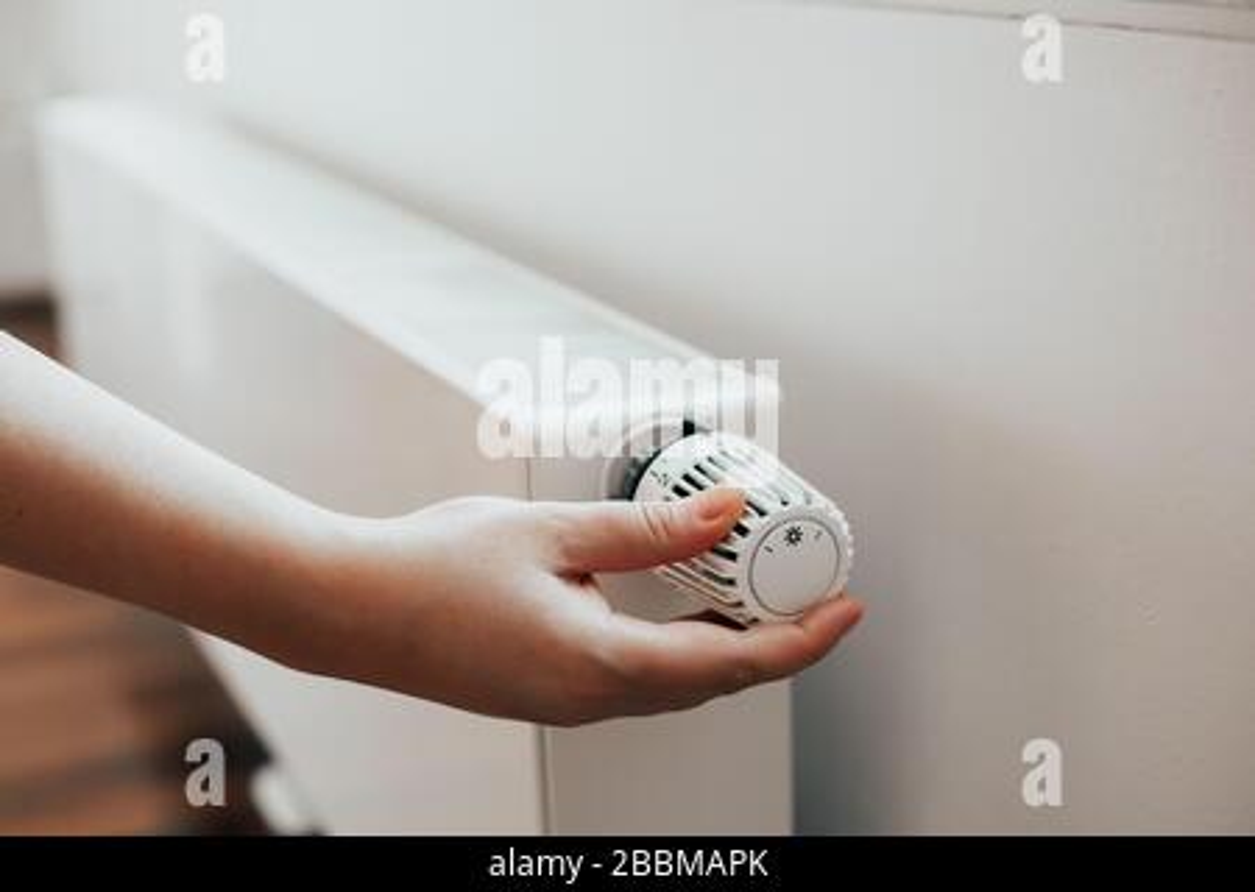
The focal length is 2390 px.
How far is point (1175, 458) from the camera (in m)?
0.778
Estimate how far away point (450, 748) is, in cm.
97.8
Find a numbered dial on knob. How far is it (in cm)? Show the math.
Location: (762, 539)
Edges: (667, 447), (826, 597)
Span in pixels = sqrt((826 - 667)^2 + (597 - 447)^2) = 219 px
True span ≈ 7.0 cm
Distance from the camera = focal length * true span / span in pixels = 2390 * 7.0 / 219 = 76.4 cm
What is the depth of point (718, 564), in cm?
76.4
